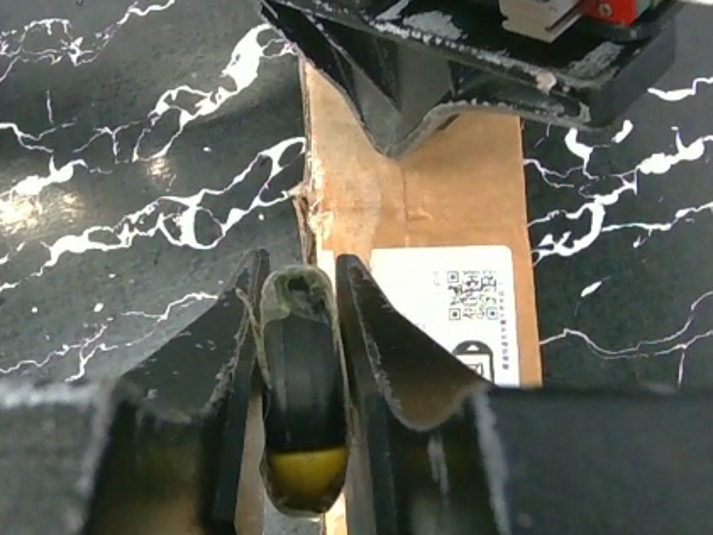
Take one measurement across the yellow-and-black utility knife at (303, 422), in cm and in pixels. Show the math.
Actual span ≈ 4.1 cm
Edges: (295, 266), (309, 514)
Apparent span = √((309 − 295)² + (514 − 266)²) = 248 px
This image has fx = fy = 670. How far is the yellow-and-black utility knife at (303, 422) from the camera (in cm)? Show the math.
Distance = focal length × actual span ÷ apparent span = 670 × 4.1 ÷ 248 = 11.1 cm
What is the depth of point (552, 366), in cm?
27.8
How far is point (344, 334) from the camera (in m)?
0.106
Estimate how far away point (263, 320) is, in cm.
10.4
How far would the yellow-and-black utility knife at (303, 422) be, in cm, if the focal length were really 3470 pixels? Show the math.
Distance = focal length × actual span ÷ apparent span = 3470 × 4.1 ÷ 248 = 57.4 cm
